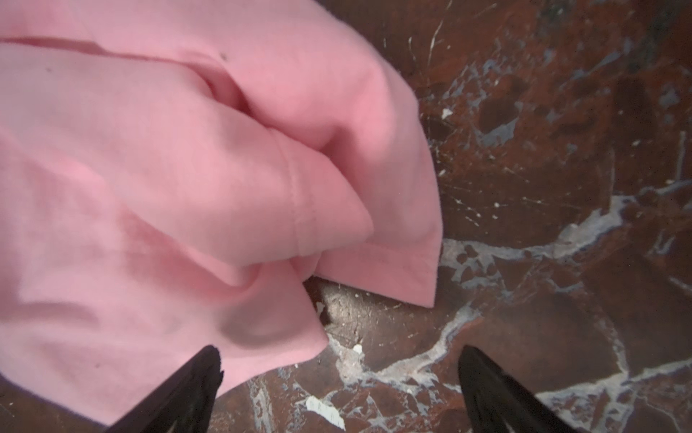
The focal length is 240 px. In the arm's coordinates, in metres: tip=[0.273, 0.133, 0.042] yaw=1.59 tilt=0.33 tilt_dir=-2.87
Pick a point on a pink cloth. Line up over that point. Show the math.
Pink cloth: pixel (217, 164)
Where the gripper would land: (340, 310)
Error right in the picture ≈ -0.031 m
Error up in the picture ≈ 0.068 m
Picture right, in the arm's axes = (cos(yaw), sin(yaw)) = (cos(1.59), sin(1.59)) = (-0.019, 1.000)
Picture up, in the arm's axes = (-sin(yaw), cos(yaw)) = (-1.000, -0.019)
Move = error right × picture right + error up × picture up = -0.031 × (-0.019, 1.000) + 0.068 × (-1.000, -0.019) = (-0.067, -0.032) m
Goal = tip + move = (0.273, 0.133) + (-0.067, -0.032) = (0.206, 0.101) m
Length of the move = √((-0.067)² + (-0.032)²) = 0.074 m
Lined up already (within 0.02 m)? 0.074 ≥ 0.02, so no
